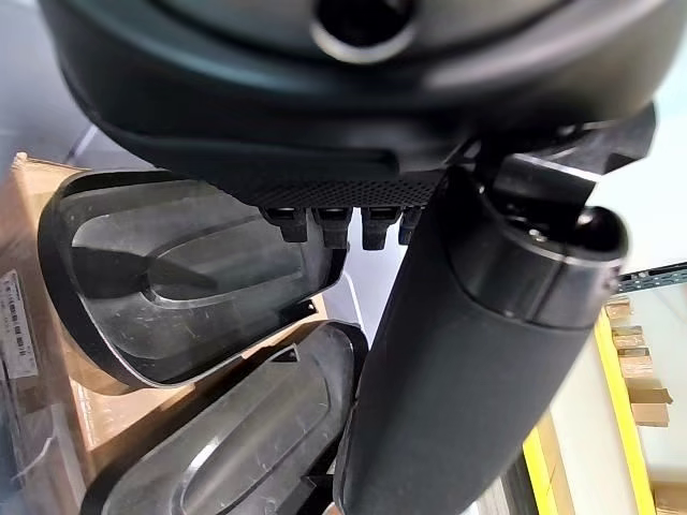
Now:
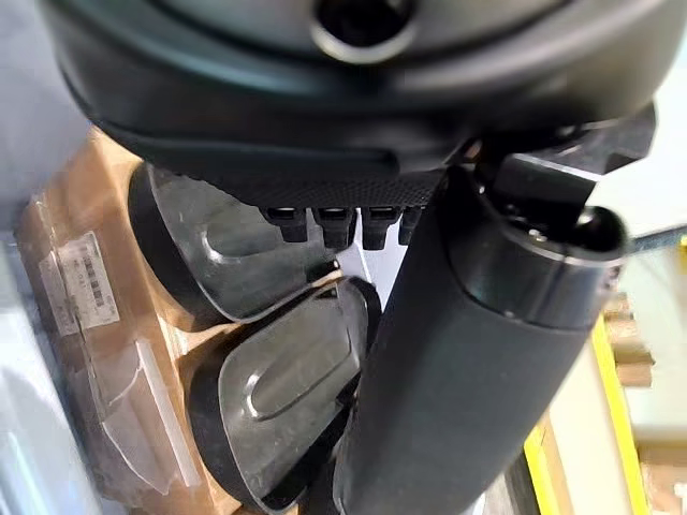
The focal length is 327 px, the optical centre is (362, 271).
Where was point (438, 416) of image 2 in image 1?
on the gripper
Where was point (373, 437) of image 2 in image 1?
on the gripper
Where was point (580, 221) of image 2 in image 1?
on the gripper
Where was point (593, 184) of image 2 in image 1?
on the gripper
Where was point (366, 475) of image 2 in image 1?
on the gripper
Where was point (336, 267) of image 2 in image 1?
[312, 310]
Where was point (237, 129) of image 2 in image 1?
on the gripper
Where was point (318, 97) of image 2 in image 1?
on the gripper
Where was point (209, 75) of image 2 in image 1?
on the gripper
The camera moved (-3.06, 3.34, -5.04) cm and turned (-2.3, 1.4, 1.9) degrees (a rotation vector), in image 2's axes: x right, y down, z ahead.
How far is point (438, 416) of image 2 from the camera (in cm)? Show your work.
Match in image 1: it moves with the camera, so can't triangulate
Depth: about 6.7 cm
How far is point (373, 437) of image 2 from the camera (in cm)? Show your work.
Match in image 1: it moves with the camera, so can't triangulate
Depth: about 7.5 cm
